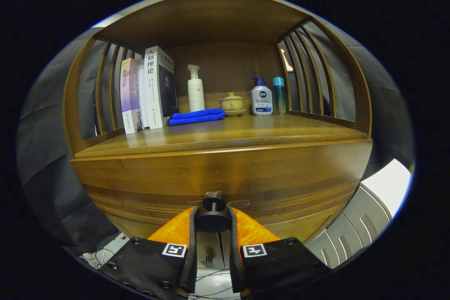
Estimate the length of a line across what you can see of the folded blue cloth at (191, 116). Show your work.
Actual size ≈ 13.2 cm
Edges: (169, 120), (225, 112)
Size in the image = sqrt((225 - 169)^2 + (120 - 112)^2) = 57 px
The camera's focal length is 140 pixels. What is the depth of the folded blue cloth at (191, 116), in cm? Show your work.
Depth = focal length * actual size / size in the image = 140 * 13.2 / 57 = 32.4 cm
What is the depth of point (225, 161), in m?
0.135
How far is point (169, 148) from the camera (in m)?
0.139
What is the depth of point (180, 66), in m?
0.380
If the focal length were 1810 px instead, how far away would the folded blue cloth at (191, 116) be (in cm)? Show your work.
Depth = focal length * actual size / size in the image = 1810 * 13.2 / 57 = 419.2 cm
